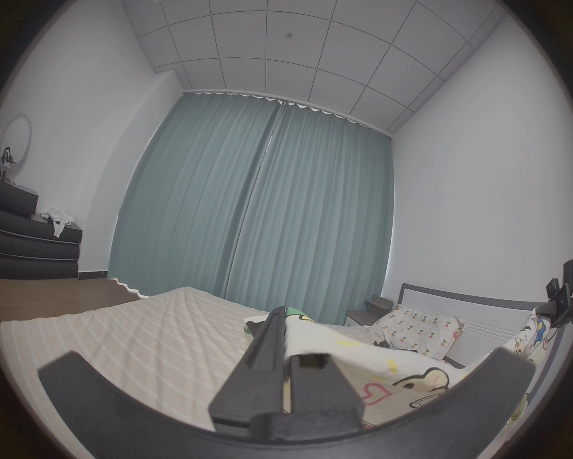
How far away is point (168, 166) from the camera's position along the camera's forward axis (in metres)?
1.498

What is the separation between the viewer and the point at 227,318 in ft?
2.907

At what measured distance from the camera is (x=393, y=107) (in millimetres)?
1403

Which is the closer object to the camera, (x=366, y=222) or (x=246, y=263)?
(x=246, y=263)

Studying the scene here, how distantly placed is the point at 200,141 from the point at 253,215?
118.4 cm

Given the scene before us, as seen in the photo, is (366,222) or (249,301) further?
(366,222)

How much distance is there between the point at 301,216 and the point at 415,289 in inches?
50.87

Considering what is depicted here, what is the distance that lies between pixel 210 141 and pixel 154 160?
0.788 m

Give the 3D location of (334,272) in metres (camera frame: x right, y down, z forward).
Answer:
(0.494, 0.443, 1.512)

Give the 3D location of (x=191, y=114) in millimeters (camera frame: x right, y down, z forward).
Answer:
(-1312, -1599, 1634)

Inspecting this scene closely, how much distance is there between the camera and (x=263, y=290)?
1414 mm

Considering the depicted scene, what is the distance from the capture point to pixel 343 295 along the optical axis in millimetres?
1502

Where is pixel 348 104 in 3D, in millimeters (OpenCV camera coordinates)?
(833, -1660, 1630)

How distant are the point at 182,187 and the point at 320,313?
1.983 metres

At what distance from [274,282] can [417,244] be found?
4.717 ft

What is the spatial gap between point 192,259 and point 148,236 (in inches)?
25.38

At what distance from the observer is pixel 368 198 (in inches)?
66.08

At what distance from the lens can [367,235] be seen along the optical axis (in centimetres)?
161.5

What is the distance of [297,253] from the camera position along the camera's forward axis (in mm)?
1499

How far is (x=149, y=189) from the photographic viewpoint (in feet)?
4.714
